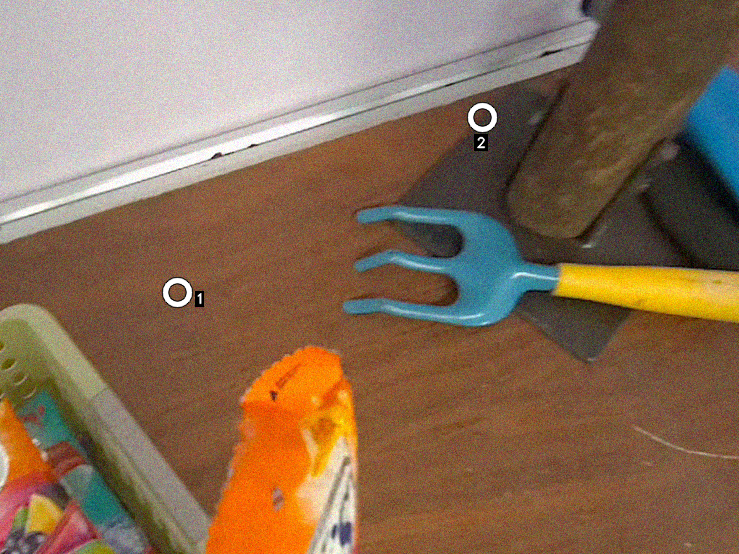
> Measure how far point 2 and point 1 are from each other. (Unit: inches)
9.4 inches
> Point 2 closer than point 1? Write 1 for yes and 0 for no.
0
